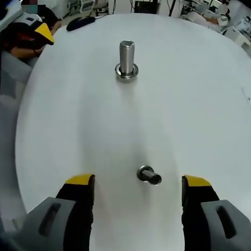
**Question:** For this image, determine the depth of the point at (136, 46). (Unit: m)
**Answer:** 0.210

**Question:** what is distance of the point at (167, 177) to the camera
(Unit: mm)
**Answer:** 129

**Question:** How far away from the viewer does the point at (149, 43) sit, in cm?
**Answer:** 21.4

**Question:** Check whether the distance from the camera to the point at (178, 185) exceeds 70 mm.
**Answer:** yes

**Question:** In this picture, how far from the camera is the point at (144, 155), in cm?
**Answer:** 13.9

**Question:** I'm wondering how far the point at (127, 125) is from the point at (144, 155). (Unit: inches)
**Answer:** 1.8

